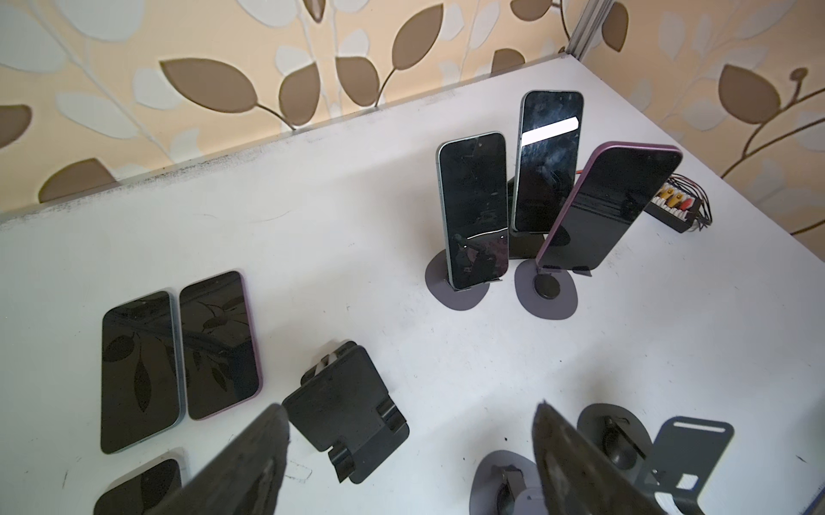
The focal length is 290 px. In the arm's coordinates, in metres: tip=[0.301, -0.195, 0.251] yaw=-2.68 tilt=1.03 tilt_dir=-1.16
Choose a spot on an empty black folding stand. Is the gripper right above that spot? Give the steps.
Empty black folding stand: at (346, 414)
Going straight down, the gripper lands at: (393, 438)
Error right in the image ≈ -0.041 m
Error up in the image ≈ 0.015 m
Image right, in the arm's axes = (cos(yaw), sin(yaw)) = (cos(-2.68), sin(-2.68)) = (-0.895, -0.445)
Image up, in the arm's axes = (-sin(yaw), cos(yaw)) = (0.445, -0.895)
Move = error right × image right + error up × image up = -0.041 × (-0.895, -0.445) + 0.015 × (0.445, -0.895) = (0.043, 0.005) m
Target = tip + move = (0.301, -0.195) + (0.043, 0.005) = (0.344, -0.190) m
Length of the move = √(0.043² + 0.005²) = 0.043 m
Lined up (within 0.02 m)? 0.043 ≥ 0.02, so no
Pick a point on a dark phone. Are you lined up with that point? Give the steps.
Dark phone: at (473, 209)
Going straight down, the gripper lands at: (393, 438)
Error right in the image ≈ 0.073 m
Error up in the image ≈ 0.184 m
Image right, in the arm's axes = (cos(yaw), sin(yaw)) = (cos(-2.68), sin(-2.68)) = (-0.895, -0.445)
Image up, in the arm's axes = (-sin(yaw), cos(yaw)) = (0.445, -0.895)
Move = error right × image right + error up × image up = 0.073 × (-0.895, -0.445) + 0.184 × (0.445, -0.895) = (0.017, -0.197) m
Target = tip + move = (0.301, -0.195) + (0.017, -0.197) = (0.318, -0.392) m
Length of the move = √(0.017² + (-0.197)²) = 0.198 m
Lined up (within 0.02 m)? 0.198 ≥ 0.02, so no
